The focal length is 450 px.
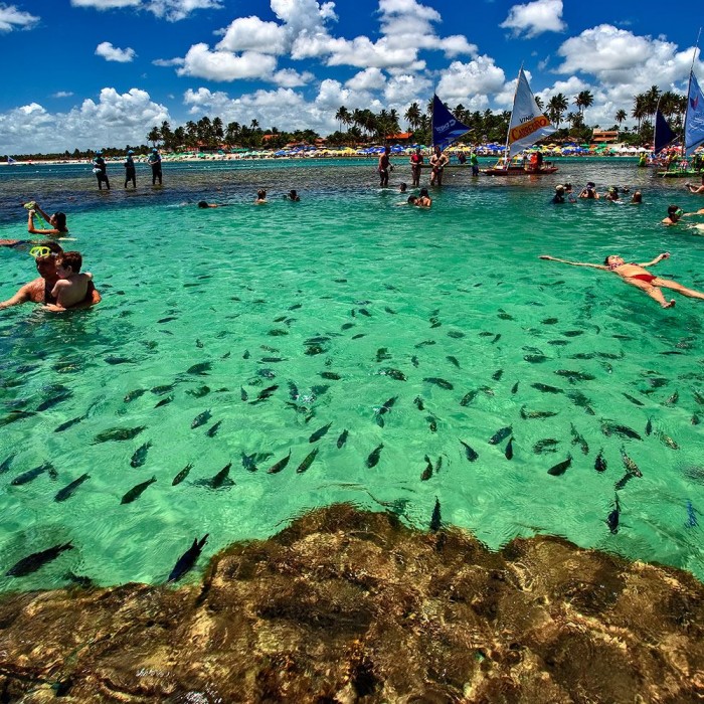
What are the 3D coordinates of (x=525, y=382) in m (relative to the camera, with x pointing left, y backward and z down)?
(-2.61, -6.72, 0.46)

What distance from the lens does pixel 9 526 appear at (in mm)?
4324

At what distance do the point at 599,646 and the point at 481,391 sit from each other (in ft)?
12.3

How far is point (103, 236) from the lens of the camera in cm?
1895

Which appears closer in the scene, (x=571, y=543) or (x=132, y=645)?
(x=132, y=645)

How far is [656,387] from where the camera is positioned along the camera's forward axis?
21.3 feet

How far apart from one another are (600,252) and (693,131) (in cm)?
2397

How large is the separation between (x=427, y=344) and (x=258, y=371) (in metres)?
3.08

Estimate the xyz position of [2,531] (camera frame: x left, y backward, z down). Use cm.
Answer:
(334, -427, 171)

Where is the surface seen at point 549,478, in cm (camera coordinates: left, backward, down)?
(-215, -487, 137)

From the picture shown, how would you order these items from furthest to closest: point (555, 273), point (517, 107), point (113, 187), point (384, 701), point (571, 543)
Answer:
point (113, 187) → point (517, 107) → point (555, 273) → point (571, 543) → point (384, 701)

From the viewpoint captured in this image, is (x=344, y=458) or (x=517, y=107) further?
(x=517, y=107)

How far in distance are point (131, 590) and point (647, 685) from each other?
3.78 meters

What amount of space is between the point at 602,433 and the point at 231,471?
4498mm

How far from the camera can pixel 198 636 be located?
322cm

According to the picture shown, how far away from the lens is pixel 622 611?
3.32 metres

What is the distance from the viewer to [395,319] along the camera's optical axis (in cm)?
938

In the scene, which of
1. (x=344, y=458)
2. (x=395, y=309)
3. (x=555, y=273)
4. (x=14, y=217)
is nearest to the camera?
(x=344, y=458)

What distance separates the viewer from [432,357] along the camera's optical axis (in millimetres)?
7691

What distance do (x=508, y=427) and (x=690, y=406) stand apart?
8.39ft

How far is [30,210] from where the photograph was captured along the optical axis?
15984 mm

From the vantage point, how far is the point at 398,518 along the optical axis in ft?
14.4

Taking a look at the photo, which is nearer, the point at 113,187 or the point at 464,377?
the point at 464,377
